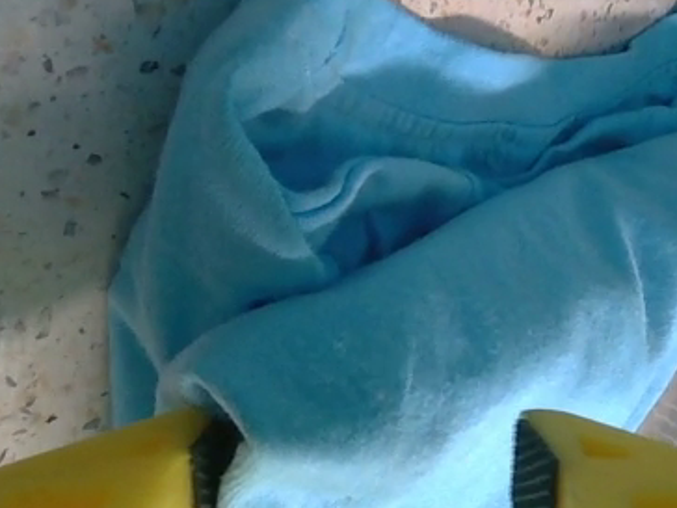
distance camera to point [19, 71] - 8.3 cm
point [432, 80] observed depth - 13.2 cm
point-to-point distance point [101, 252]–point [445, 471] - 6.0 cm
